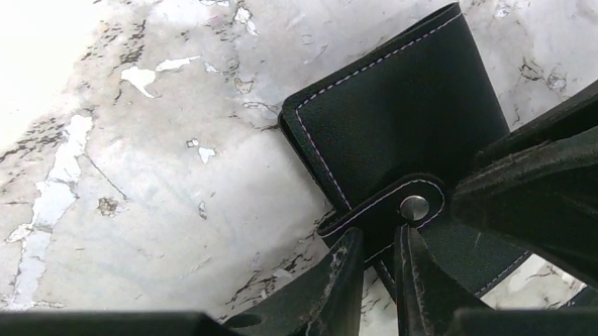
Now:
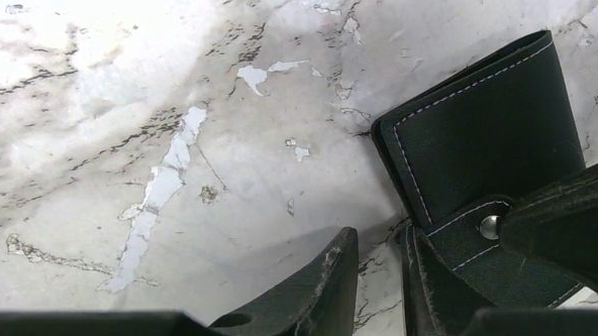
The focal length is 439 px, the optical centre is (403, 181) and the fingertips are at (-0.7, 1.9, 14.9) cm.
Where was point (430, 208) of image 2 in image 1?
[347, 192]
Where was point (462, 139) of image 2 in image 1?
[373, 123]
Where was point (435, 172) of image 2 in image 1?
[348, 155]
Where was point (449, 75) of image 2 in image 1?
[357, 57]
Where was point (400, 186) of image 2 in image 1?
[313, 173]
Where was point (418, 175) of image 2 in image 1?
[329, 158]
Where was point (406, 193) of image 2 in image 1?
[319, 178]
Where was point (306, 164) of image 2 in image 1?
[213, 165]
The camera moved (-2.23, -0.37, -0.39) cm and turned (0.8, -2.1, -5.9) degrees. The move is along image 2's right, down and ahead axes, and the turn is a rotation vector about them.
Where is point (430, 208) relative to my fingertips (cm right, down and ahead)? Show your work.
Same point in image 1: (347, 192)
Lens distortion: small
With the camera's turn undone = (347, 192) rotated by (-0.8, 2.1, 5.9) degrees = (362, 193)
Disparity in x = 362 - 430 = -68 px
Pixels from centre = 362 - 403 = -41 px
Depth = (focal length * move right - pixels from centre * move ahead) / disparity = (439 * (-2.23) - (-41) * (-0.39)) / (-68) = (-978.97 - 15.99) / (-68) = -994.96 / (-68) = 14.6 cm
Right of the camera = (x - centre x) * depth / focal length = (430 - 403) * 14.6 / 439 = 0.9 cm
Down from the camera = (y - centre y) * depth / focal length = (208 - 181) * 14.6 / 439 = 0.9 cm
From the fingertips = (right, down, depth) - fingertips = (0.9, 0.9, 14.6) - (-0.7, 1.9, 14.9) = (1.6, -1.0, -0.3) cm
Between the fingers? maybe
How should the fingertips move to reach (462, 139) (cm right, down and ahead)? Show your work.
Same point in image 1: (373, 123)
Lens distortion: small
With the camera's turn undone = (373, 123) rotated by (-0.8, 2.1, 5.9) degrees = (395, 127)
Disparity in x = 395 - 462 = -67 px
Pixels from centre = 395 - 403 = -8 px
Depth = (focal length * move right - pixels from centre * move ahead) / disparity = (439 * (-2.23) - (-8) * (-0.39)) / (-67) = (-978.97 - 3.12) / (-67) = -982.09 / (-67) = 14.7 cm
Right of the camera = (x - centre x) * depth / focal length = (462 - 403) * 14.7 / 439 = 2.0 cm
Down from the camera = (y - centre y) * depth / focal length = (139 - 181) * 14.7 / 439 = -1.4 cm
From the fingertips = (right, down, depth) - fingertips = (2.0, -1.4, 14.7) - (-0.7, 1.9, 14.9) = (2.7, -3.3, -0.2) cm
Between the fingers? no
